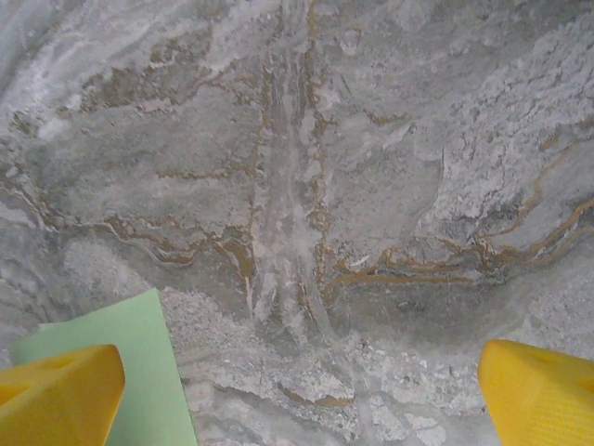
The up/down offset of the sheet at (147, 360) from the tool axis, in the gripper's own frame, is 10.0 cm down.
From the hand's current position, the sheet at (147, 360) is to the left.
